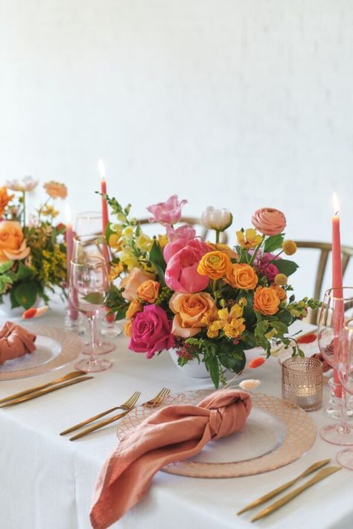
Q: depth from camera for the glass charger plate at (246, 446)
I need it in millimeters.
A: Around 1859 mm.
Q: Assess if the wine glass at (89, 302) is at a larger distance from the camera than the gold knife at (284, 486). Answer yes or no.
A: yes
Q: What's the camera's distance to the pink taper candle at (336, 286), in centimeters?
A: That's 200.8 cm.
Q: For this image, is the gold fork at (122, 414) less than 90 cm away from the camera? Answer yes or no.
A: no
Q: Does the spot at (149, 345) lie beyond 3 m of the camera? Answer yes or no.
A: no
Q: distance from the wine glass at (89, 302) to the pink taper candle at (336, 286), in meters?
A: Just about 0.485 m.
